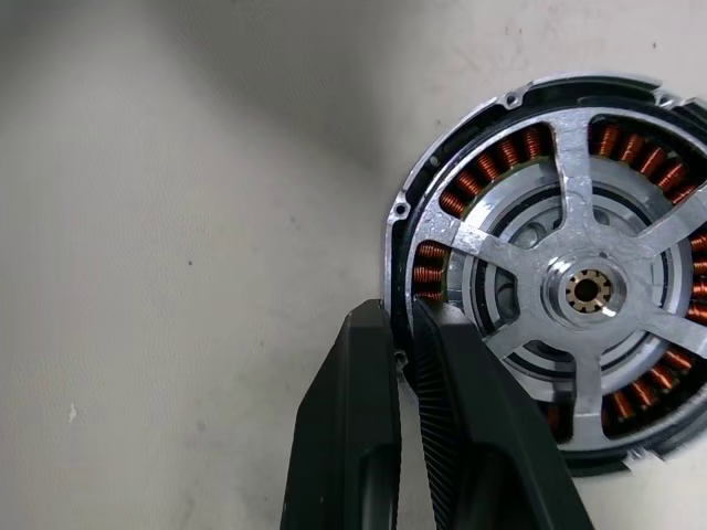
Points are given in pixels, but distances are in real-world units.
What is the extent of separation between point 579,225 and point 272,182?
0.234 feet

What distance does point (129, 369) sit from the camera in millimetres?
107

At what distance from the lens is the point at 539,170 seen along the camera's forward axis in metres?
0.097

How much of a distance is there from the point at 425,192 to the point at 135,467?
0.321ft

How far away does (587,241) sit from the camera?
0.307 ft

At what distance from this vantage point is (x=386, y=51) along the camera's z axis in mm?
112

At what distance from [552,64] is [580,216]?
0.174ft

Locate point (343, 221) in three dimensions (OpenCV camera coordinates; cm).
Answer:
(-0.1, -1.1, 11.1)

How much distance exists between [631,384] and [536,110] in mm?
67

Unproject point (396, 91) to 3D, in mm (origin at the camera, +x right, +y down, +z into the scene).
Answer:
(13, -45, 113)

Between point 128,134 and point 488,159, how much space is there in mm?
85

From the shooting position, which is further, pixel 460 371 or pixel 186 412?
pixel 186 412

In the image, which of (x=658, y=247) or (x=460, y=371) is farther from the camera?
(x=658, y=247)

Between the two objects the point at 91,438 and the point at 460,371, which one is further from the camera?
the point at 91,438

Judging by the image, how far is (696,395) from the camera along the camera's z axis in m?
0.098

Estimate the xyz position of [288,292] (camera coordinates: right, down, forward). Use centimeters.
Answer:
(-1.5, 0.7, 11.0)

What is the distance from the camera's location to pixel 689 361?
0.098 meters

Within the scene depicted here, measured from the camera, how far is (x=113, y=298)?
0.105m

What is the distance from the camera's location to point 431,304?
0.090m

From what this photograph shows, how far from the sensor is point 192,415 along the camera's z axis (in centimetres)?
11.0

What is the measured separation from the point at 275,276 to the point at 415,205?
0.127 feet
